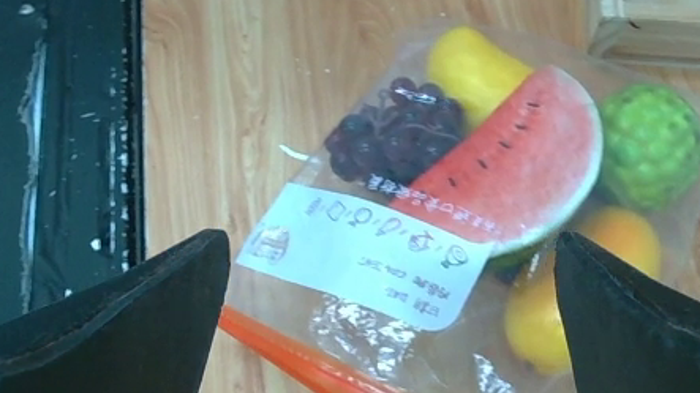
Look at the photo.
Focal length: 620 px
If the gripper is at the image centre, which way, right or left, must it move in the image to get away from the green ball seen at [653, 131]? left
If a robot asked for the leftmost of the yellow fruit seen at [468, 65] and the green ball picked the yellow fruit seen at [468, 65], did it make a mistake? no
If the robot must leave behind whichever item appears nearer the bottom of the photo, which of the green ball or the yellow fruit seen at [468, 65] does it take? the yellow fruit
